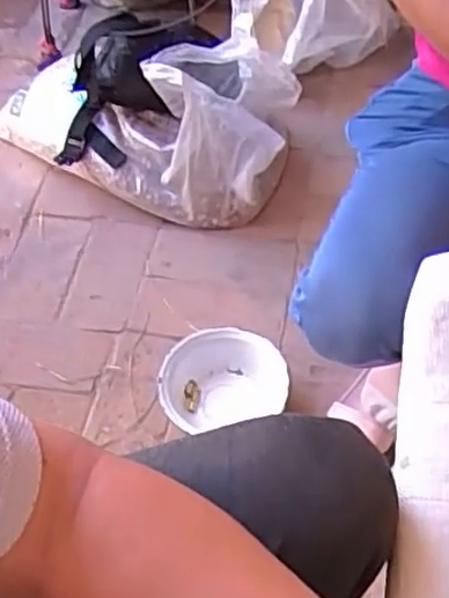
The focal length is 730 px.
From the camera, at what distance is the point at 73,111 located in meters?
1.206

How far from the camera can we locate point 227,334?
1.035 meters

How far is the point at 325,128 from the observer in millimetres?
1372

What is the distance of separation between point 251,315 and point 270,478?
2.359 feet

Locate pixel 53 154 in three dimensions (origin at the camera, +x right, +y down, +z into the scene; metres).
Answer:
(-0.282, -0.238, 1.243)

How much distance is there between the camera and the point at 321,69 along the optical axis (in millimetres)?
1512

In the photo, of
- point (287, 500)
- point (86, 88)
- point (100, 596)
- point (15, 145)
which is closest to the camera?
point (100, 596)

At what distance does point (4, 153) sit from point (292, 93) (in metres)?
0.526

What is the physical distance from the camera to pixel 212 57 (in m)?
1.152

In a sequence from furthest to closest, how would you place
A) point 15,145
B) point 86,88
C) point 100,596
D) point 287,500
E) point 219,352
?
1. point 15,145
2. point 86,88
3. point 219,352
4. point 287,500
5. point 100,596

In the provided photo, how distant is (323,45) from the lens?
54.62 inches

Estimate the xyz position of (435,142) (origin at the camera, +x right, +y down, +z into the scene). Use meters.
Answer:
(0.210, -0.155, 0.730)

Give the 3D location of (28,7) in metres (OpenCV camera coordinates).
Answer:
(-0.399, -0.592, 1.553)

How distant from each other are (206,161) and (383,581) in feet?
2.744

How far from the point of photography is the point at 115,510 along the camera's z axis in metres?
0.359

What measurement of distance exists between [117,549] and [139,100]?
957 millimetres

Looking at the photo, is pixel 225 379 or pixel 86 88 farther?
pixel 86 88

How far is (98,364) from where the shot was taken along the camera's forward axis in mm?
1065

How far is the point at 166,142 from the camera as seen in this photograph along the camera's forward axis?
1236 mm

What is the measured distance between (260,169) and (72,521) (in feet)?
3.012

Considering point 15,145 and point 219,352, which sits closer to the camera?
point 219,352

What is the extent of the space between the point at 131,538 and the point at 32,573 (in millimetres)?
48

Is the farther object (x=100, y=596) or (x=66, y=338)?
(x=66, y=338)
